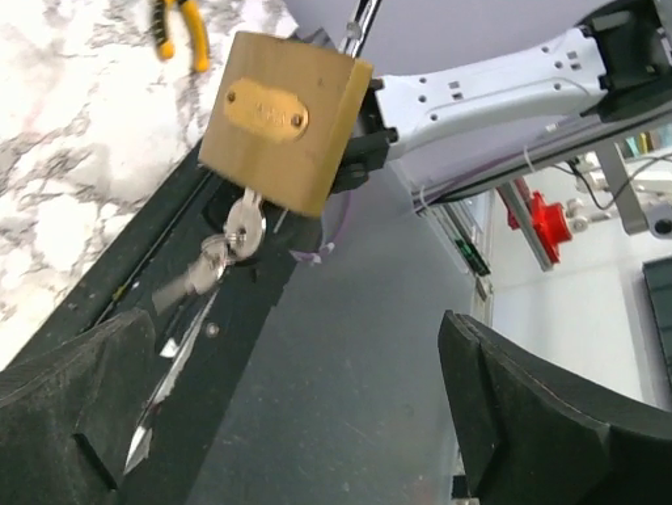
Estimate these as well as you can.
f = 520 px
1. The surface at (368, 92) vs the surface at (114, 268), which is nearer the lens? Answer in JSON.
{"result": "surface at (114, 268)"}
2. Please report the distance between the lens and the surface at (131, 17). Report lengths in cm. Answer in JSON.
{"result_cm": 44.5}
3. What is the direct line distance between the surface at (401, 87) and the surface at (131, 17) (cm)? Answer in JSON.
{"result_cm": 24.4}
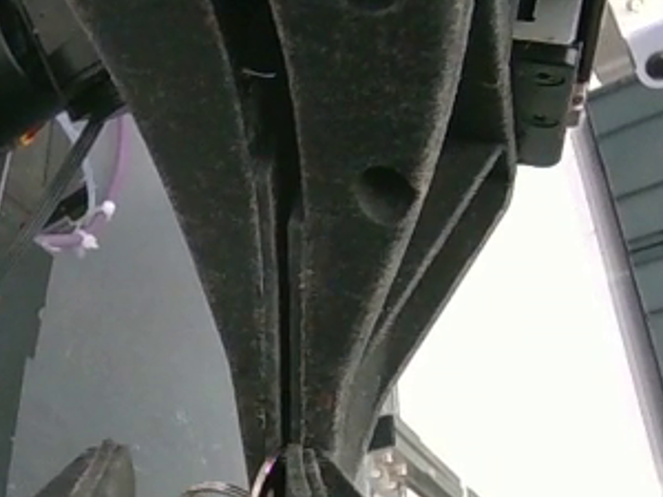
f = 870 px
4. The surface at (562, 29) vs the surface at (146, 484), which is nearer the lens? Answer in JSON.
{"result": "surface at (562, 29)"}
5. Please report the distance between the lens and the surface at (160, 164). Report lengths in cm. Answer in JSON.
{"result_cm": 12.4}
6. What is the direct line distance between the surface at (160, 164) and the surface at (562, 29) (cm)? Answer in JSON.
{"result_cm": 6.0}
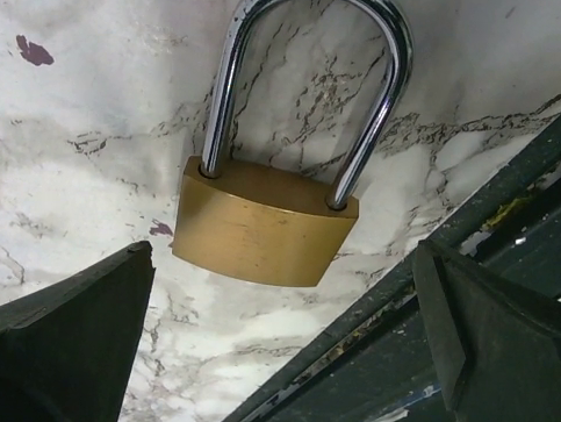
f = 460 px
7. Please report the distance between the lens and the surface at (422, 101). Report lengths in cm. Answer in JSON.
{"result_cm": 12.4}
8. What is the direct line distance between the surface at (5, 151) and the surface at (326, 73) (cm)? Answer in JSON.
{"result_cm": 11.2}
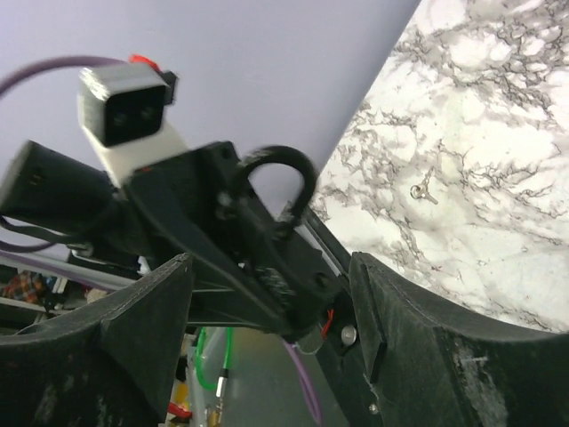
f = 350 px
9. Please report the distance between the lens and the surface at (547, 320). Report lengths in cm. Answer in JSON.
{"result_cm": 31.3}
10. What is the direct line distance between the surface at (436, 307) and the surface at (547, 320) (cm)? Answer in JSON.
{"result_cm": 31.1}
